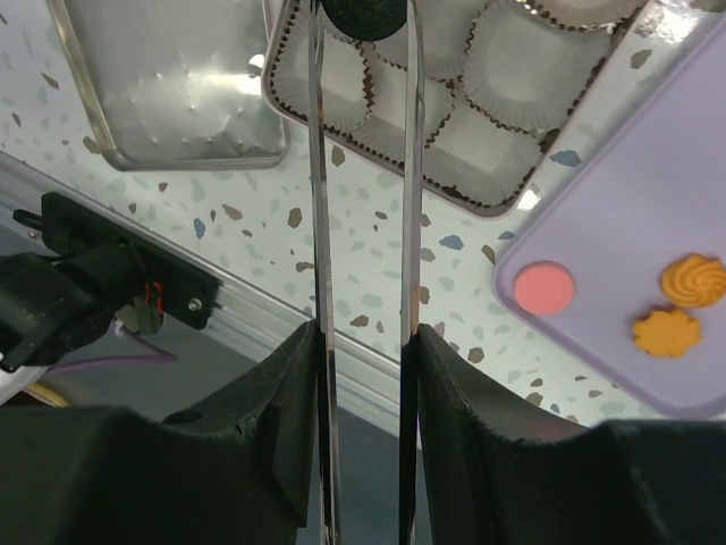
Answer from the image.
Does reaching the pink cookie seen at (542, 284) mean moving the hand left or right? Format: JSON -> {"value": "right"}
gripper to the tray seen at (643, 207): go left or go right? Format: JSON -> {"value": "right"}
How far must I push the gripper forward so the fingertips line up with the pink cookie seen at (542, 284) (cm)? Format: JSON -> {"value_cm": 13.8}
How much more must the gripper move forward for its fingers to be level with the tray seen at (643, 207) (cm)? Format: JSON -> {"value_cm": 15.2}
